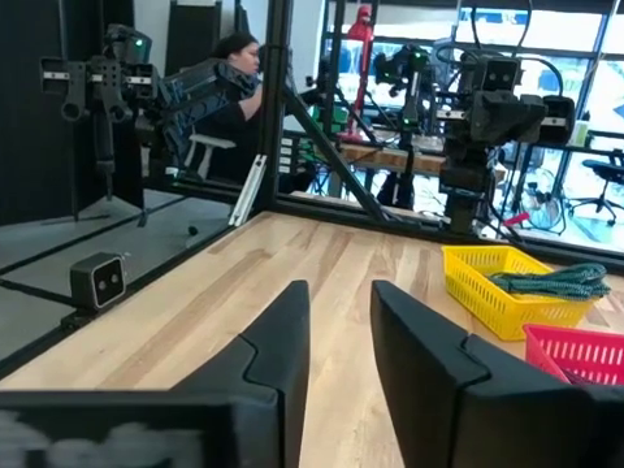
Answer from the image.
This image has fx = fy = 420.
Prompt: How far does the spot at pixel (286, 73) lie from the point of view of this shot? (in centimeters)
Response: 74.4 cm.

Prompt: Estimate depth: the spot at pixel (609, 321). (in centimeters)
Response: 52.5 cm.

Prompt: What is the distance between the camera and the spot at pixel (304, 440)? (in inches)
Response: 12.0 in.

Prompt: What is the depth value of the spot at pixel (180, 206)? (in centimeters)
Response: 363.1 cm.

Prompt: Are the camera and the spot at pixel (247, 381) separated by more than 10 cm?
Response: No.

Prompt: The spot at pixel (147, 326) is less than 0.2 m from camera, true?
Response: No.

